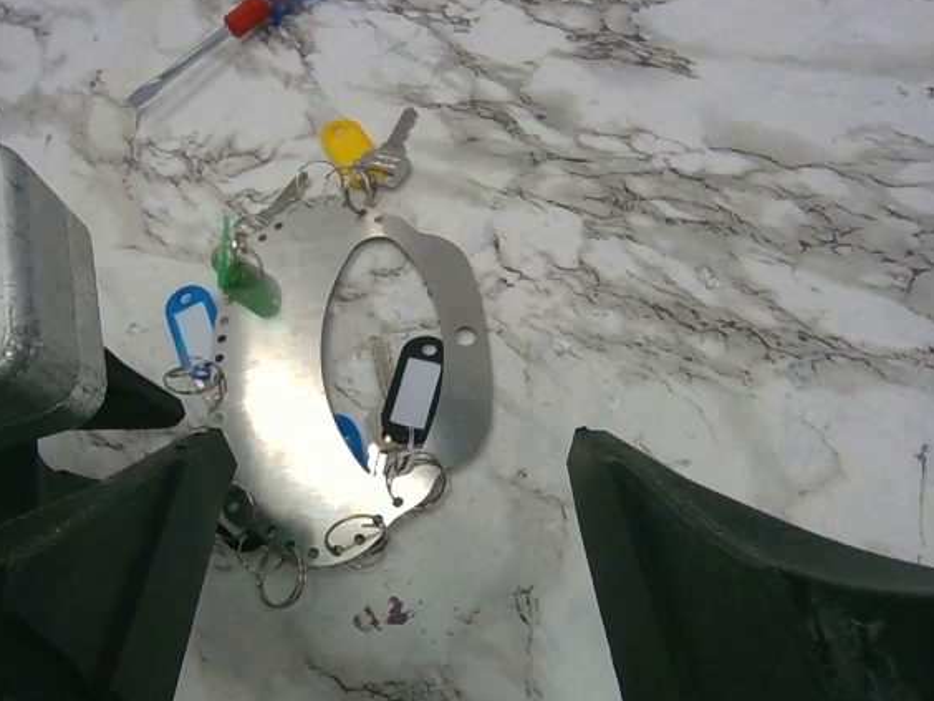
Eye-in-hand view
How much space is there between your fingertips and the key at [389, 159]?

approximately 211 millimeters

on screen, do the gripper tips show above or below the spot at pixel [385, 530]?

above

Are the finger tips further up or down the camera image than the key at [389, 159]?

down

